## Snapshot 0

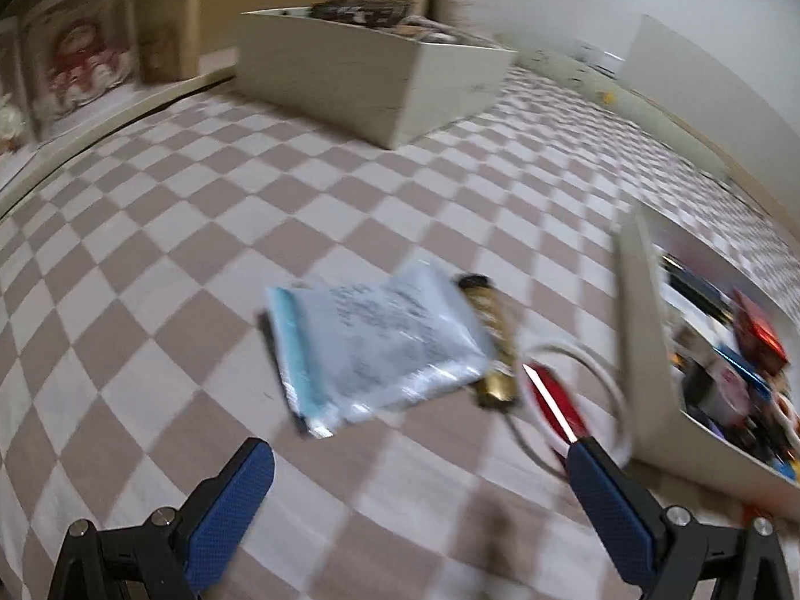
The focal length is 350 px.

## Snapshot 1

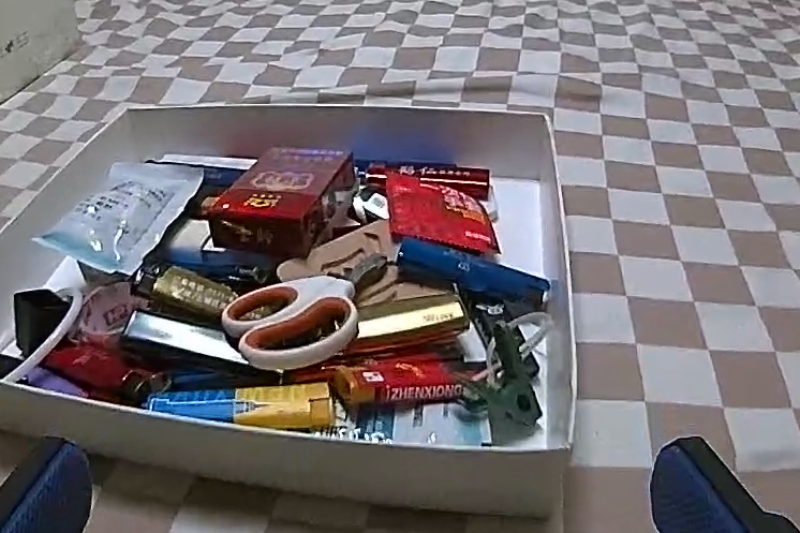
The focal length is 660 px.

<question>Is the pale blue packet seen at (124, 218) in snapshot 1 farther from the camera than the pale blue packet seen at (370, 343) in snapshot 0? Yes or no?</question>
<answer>Yes.</answer>
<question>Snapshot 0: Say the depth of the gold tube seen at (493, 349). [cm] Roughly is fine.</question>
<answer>About 17 cm.</answer>
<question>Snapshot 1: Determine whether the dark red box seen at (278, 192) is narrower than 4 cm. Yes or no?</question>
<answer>No.</answer>
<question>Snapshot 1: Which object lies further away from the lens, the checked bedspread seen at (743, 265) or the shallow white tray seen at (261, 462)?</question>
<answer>The checked bedspread.</answer>
